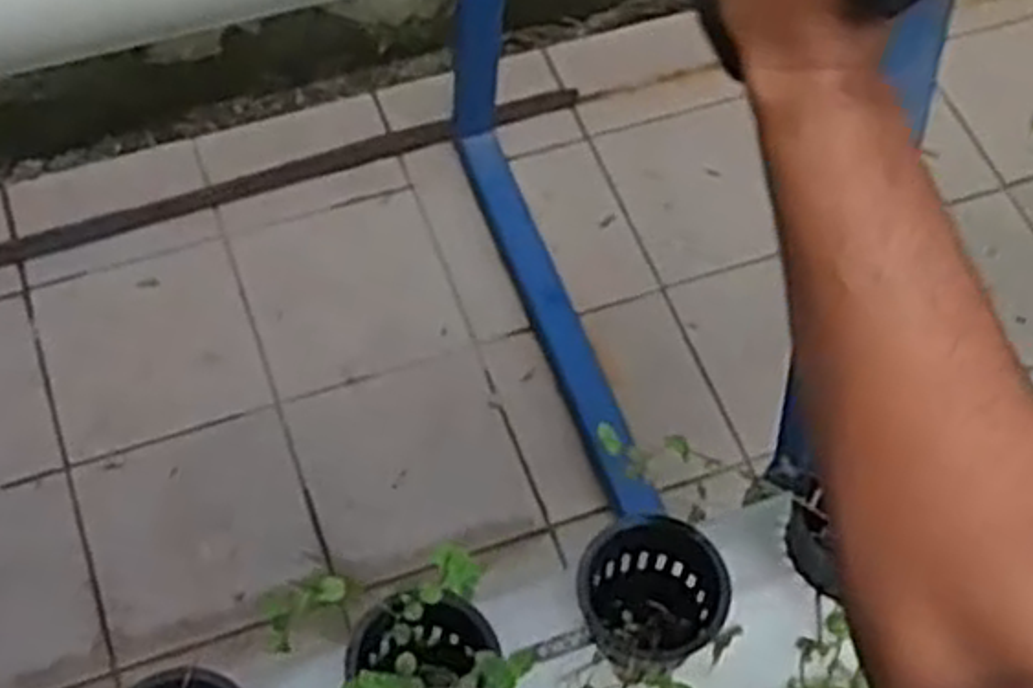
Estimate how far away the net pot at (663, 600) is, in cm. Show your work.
Edge pixels: (576, 590), (732, 590)
Actual span: about 8.6 cm
Span in the image = 732 - 576 = 156 px
Focal length: about 1220 px
Distance = focal length * actual span / span in the image = 1220 * 8.6 / 156 = 67.3 cm
